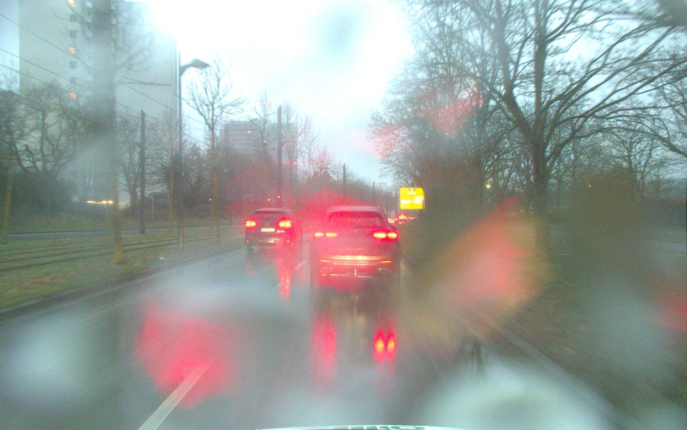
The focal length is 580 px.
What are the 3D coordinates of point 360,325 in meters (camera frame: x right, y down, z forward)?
(0.21, 2.02, 10.73)

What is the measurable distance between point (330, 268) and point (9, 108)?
21.6 meters

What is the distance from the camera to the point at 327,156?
10743 millimetres

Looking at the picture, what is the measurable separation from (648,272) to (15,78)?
26.1 metres

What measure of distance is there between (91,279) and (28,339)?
4.61 meters

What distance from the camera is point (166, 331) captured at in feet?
23.8

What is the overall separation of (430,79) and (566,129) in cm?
497

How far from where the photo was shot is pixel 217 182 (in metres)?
25.0

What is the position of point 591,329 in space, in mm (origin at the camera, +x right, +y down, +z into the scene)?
(2883, 1332, 6869)

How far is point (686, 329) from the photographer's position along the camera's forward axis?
664 centimetres

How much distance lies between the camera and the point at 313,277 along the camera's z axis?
10.8 m

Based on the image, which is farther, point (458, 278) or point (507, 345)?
point (458, 278)

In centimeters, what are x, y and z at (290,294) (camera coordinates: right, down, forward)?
(-108, 146, 1070)

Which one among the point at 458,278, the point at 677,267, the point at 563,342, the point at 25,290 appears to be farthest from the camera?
the point at 677,267

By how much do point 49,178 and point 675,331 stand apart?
5727cm

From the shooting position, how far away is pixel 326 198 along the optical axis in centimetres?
1085

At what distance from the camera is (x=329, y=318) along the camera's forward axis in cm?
1073

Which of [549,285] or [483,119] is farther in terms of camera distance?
[483,119]

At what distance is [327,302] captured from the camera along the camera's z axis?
10733 millimetres

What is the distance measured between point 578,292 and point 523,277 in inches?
81.5

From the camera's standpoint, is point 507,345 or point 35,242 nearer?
point 507,345

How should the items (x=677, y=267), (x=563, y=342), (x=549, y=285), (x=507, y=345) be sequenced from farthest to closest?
(x=677, y=267), (x=549, y=285), (x=507, y=345), (x=563, y=342)

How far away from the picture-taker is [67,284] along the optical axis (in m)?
10.4
